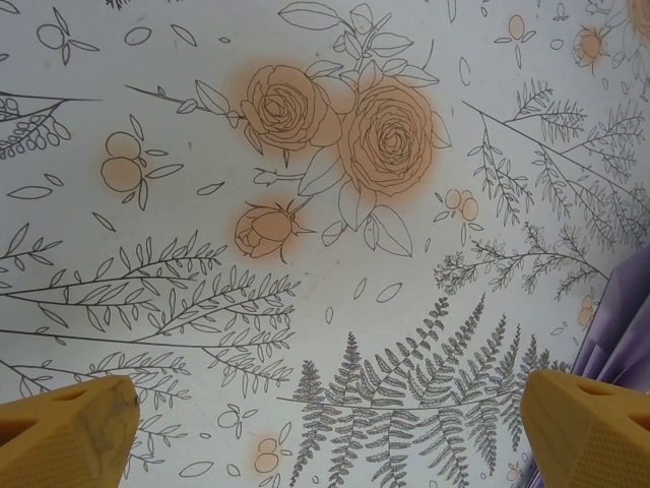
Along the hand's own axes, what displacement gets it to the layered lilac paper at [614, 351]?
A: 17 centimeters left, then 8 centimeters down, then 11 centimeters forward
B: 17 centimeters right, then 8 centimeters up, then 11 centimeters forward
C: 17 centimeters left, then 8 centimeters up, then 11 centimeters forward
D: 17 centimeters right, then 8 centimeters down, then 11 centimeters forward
D
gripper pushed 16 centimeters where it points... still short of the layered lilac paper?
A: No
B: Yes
A
